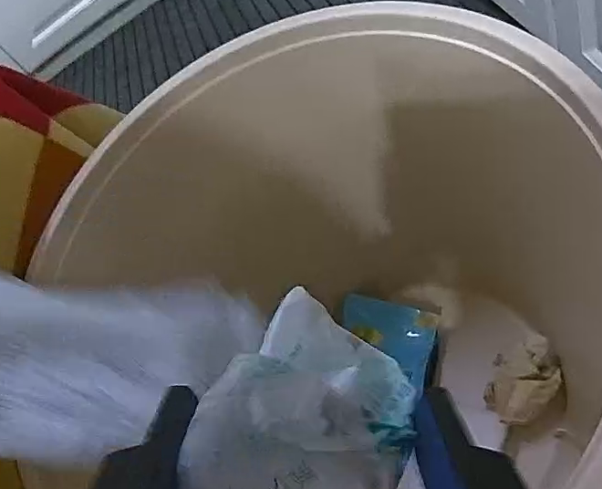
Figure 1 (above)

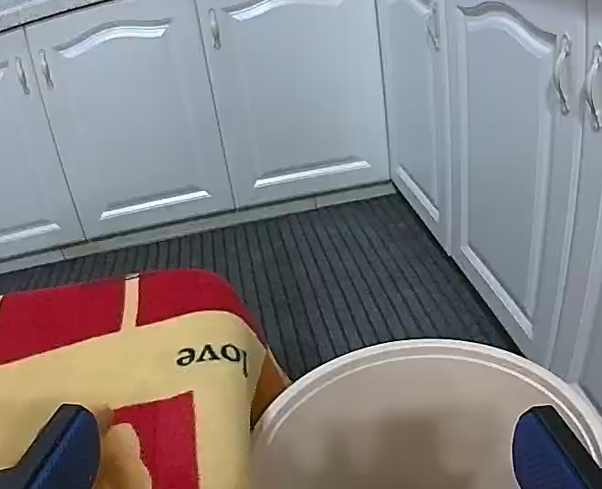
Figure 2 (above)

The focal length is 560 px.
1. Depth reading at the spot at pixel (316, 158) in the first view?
12.5 in
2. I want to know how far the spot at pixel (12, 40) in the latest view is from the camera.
50.5 in
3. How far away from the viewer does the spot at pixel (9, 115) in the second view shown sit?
54.3 in
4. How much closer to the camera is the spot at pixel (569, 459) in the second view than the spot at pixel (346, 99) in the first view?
7.4 in
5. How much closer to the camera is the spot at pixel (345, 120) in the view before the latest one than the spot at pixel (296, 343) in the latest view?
34.8 in
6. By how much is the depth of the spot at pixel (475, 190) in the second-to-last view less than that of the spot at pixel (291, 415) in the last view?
4.9 in
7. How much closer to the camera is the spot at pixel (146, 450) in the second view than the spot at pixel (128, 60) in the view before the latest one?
36.5 in
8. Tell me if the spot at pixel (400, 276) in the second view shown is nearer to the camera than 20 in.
No
